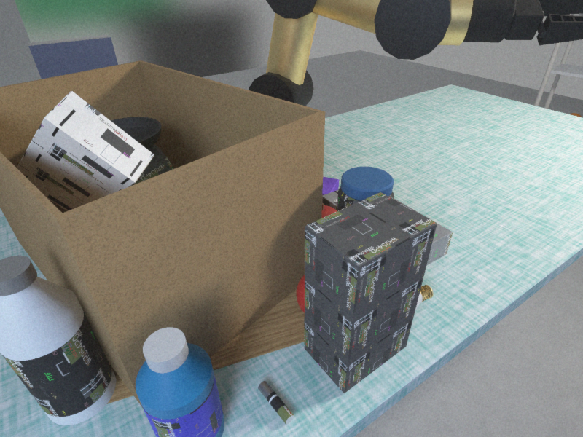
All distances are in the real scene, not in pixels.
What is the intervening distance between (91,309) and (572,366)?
5.458 feet

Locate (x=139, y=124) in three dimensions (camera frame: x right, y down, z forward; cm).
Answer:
(-21.9, -13.6, 53.7)

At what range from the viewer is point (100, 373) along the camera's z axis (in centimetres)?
34.5

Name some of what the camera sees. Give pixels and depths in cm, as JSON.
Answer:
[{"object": "bottle", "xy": [52, 344], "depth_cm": 29.1}, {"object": "box", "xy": [363, 285], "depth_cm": 28.5}]

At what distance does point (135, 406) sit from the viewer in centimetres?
35.8

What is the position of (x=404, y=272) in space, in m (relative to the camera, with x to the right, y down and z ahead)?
(0.096, 0.046, 0.317)

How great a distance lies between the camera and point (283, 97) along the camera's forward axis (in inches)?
28.90

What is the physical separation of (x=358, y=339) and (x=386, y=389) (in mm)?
84

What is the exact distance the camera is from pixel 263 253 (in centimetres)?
39.8

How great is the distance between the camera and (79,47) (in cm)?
183.9

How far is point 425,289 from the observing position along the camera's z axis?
0.443 meters

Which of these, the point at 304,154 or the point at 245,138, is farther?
the point at 245,138

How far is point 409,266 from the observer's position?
1.048ft

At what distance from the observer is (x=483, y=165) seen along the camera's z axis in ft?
2.483

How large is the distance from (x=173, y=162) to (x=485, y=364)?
52.58 inches

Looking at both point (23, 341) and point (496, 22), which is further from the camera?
point (496, 22)

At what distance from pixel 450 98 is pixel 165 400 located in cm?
113.4

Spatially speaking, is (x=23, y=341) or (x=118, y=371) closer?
(x=23, y=341)
